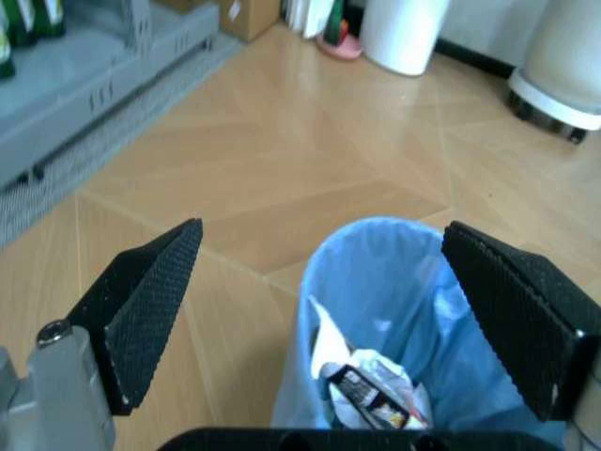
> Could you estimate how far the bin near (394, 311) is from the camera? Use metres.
0.347 m
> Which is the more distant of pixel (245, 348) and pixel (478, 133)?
pixel (478, 133)
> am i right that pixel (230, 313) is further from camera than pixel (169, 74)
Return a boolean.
false
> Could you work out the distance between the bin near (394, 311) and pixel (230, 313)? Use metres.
0.276 m
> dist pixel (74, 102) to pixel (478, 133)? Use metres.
1.262 m
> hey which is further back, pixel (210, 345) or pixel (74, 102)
pixel (74, 102)
